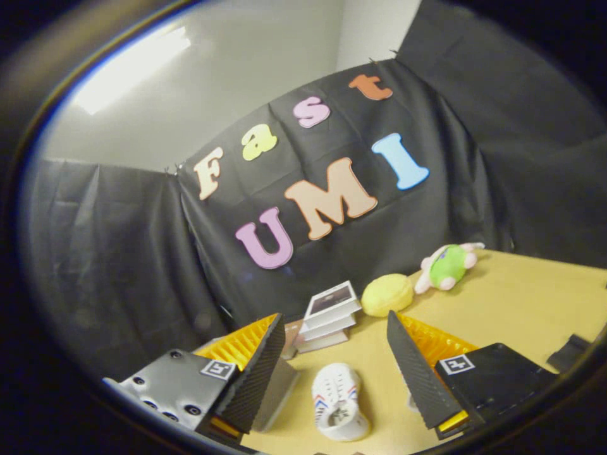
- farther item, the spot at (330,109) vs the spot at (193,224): spot at (193,224)
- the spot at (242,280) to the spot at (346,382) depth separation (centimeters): 94.0
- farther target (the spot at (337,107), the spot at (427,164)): spot at (337,107)
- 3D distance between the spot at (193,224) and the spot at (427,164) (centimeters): 146.3
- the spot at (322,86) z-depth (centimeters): 102.0
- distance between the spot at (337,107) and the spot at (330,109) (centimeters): 4.5
